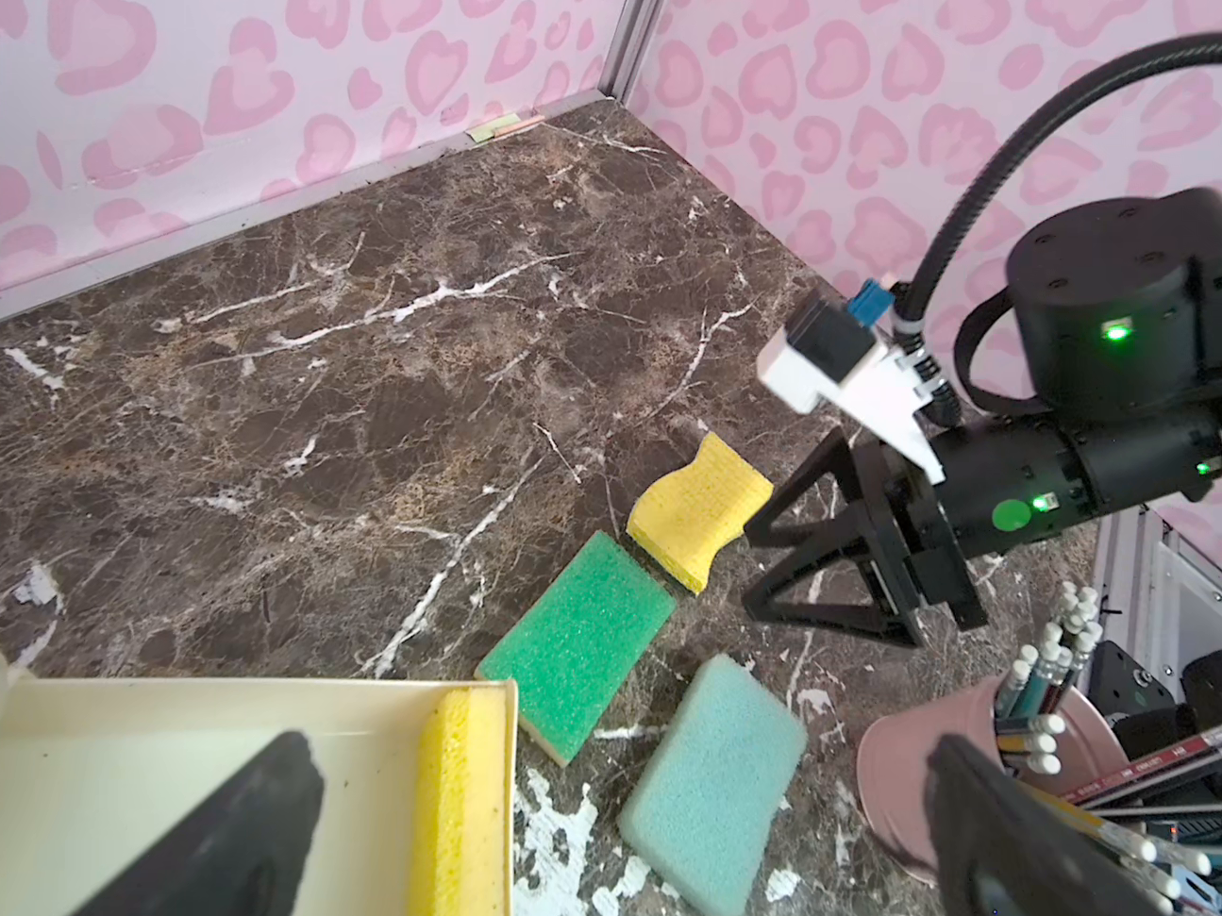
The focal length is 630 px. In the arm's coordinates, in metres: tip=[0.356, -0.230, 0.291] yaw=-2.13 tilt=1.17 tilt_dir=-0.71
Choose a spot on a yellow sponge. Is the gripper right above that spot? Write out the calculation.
Yellow sponge: pixel (692, 513)
Going straight down, the gripper lands at: (464, 861)
Error right in the picture ~ 0.143 m
Error up in the picture ~ 0.201 m
Picture right, in the arm's axes = (cos(yaw), sin(yaw)) = (cos(-2.13), sin(-2.13)) = (-0.531, -0.848)
Picture up, in the arm's axes = (-sin(yaw), cos(yaw)) = (0.848, -0.531)
Move = error right * picture right + error up * picture up = 0.143 * (-0.531, -0.848) + 0.201 * (0.848, -0.531) = (0.095, -0.228) m
New position = tip + move = (0.356, -0.230) + (0.095, -0.228) = (0.451, -0.458) m
Distance to move = sqrt(0.095**2 + (-0.228)**2) = 0.247 m
Lined up (within 0.02 m)? 0.247 >= 0.02, so no
